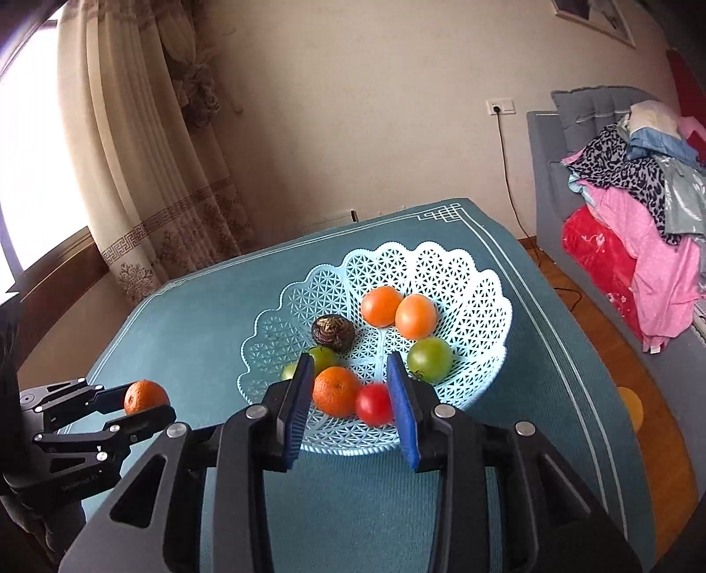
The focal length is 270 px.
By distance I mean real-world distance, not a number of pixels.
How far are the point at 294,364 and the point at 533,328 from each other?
8.53 inches

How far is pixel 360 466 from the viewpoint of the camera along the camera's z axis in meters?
0.162

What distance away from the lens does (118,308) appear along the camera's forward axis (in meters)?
0.633

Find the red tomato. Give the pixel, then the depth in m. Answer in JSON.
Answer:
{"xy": [374, 403], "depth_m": 0.163}

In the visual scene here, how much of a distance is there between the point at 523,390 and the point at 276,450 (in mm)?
185

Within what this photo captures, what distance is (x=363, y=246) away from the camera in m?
0.440

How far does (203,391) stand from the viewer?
0.868 feet

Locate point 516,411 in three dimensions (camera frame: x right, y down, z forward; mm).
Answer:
(120, 88, 156)

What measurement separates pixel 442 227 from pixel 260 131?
126.7 centimetres

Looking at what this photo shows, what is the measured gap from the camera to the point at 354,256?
29.3cm

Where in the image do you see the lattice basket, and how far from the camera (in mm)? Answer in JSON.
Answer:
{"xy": [459, 282], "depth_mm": 231}

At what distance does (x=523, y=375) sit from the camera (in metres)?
0.177

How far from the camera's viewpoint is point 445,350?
0.184m

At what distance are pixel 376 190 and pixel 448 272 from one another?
1263 millimetres

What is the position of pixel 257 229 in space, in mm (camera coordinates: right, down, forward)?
(-552, -367, 1536)

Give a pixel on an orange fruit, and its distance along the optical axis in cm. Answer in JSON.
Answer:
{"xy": [336, 390], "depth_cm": 18.5}

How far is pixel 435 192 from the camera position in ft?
4.507

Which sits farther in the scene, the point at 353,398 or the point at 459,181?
the point at 459,181

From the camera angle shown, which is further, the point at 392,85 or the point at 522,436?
the point at 392,85

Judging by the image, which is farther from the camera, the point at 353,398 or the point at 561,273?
the point at 561,273
